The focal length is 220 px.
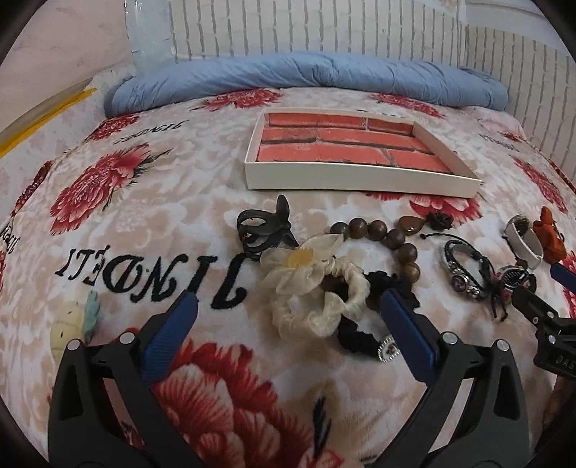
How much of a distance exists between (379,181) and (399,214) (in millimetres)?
43

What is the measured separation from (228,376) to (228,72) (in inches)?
34.70

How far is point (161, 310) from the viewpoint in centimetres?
15.0

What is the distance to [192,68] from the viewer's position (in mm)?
656

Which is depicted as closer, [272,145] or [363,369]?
[363,369]

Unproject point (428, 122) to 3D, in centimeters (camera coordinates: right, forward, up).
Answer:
(39.1, 47.5, 29.6)

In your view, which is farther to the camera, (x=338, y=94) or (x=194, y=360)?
(x=338, y=94)

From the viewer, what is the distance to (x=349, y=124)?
40.5cm

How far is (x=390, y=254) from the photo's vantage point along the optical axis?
0.622ft

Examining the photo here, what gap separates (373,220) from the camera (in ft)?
0.728

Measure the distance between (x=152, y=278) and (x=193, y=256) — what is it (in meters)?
0.045

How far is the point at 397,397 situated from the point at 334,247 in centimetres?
11.6

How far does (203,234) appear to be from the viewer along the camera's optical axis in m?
0.206

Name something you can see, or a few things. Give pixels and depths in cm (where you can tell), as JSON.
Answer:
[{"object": "small plush toy", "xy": [75, 320]}, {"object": "black scrunchie", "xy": [360, 334], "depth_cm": 12.7}, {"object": "cream flower scrunchie", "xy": [313, 288]}, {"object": "wooden bead bracelet", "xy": [388, 237]}]

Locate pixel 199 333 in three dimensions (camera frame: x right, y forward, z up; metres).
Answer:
(-0.062, 0.137, -0.074)

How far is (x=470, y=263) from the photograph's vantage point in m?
0.171

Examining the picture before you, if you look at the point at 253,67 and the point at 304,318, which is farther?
the point at 253,67

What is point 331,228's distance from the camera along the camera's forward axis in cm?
19.9
